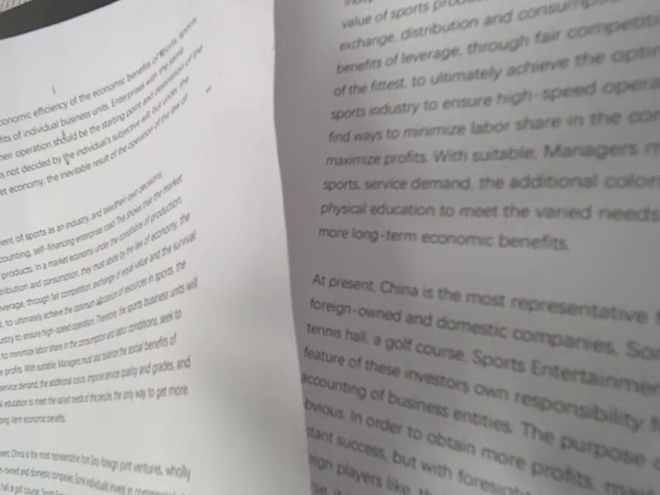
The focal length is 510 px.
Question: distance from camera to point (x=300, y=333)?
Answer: Approximately 147 mm.

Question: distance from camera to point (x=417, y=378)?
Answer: Approximately 134 mm.

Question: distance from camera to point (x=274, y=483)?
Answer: Approximately 143 mm.

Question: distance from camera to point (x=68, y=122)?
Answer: Approximately 191 mm.

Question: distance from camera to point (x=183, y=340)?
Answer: Approximately 161 mm.

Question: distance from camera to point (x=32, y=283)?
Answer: Approximately 189 mm.

